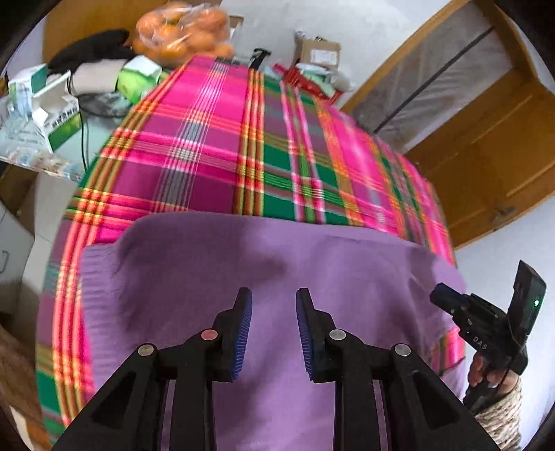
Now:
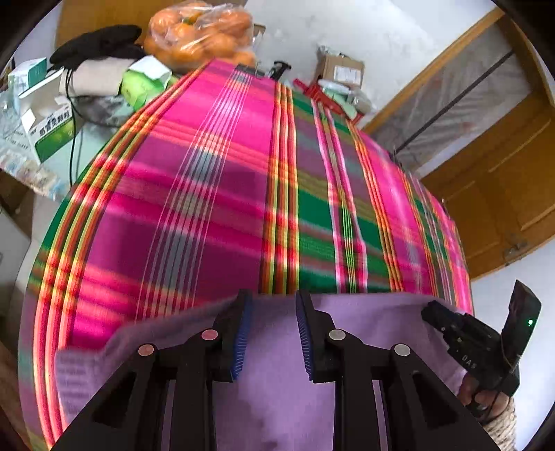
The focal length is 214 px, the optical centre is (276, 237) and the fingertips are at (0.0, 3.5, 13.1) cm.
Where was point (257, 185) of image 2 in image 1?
[232, 142]
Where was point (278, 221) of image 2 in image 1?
[247, 164]
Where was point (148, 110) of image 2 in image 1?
[148, 99]
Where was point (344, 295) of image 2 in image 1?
[304, 223]
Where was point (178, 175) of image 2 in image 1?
[176, 137]
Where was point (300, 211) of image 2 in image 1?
[265, 158]
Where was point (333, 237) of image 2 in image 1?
[291, 175]
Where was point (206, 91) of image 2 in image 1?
[192, 81]
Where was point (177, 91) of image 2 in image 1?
[169, 83]
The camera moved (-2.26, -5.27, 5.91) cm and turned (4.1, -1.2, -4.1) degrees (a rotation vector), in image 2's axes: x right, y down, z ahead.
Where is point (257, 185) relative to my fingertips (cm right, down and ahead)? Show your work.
In image 1: (232, 142)
Lens distortion: too large to triangulate
Depth by eye: about 17.1 cm
Right of the camera: about -1.6 cm
Down from the camera: about -4.3 cm
From the fingertips = (right, down, depth) - fingertips = (-1.6, -4.3, 17.1) - (0.0, 3.5, 13.1) = (-1.6, -7.8, 4.0) cm
Would closing now pinch that exact spot? no
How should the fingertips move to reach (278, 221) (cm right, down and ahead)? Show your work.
In image 1: (247, 164)
Lens distortion: too large to triangulate
Depth by eye: about 16.6 cm
Right of the camera = (x - centre x) * depth / focal length = (278 - 276) * 16.6 / 214 = 0.2 cm
Down from the camera = (y - centre y) * depth / focal length = (221 - 237) * 16.6 / 214 = -1.2 cm
From the fingertips = (right, down, depth) - fingertips = (0.2, -1.2, 16.6) - (0.0, 3.5, 13.1) = (0.2, -4.7, 3.5) cm
Would closing now pinch that exact spot? no
